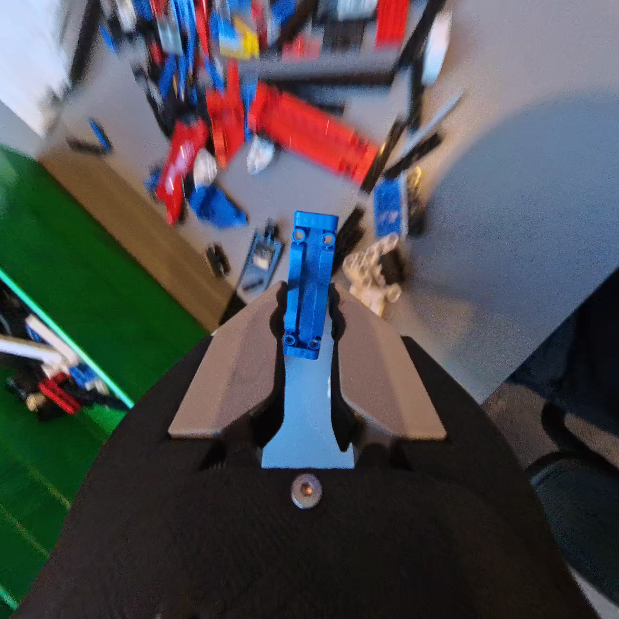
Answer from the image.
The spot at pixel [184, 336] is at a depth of 19.9 centimetres.
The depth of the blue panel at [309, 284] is 14.8 centimetres.
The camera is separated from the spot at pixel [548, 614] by 3.7 centimetres.
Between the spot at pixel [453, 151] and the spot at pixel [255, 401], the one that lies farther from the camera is the spot at pixel [453, 151].
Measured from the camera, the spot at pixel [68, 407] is 25.1 centimetres away.
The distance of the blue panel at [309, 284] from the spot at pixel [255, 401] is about 8.8 centimetres.
